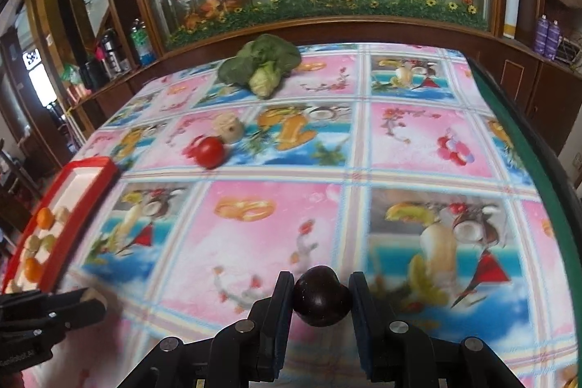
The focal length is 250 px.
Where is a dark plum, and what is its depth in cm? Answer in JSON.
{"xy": [321, 300], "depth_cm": 10.4}
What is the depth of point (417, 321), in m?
0.13
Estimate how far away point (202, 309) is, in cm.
14.8
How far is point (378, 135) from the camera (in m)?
0.24
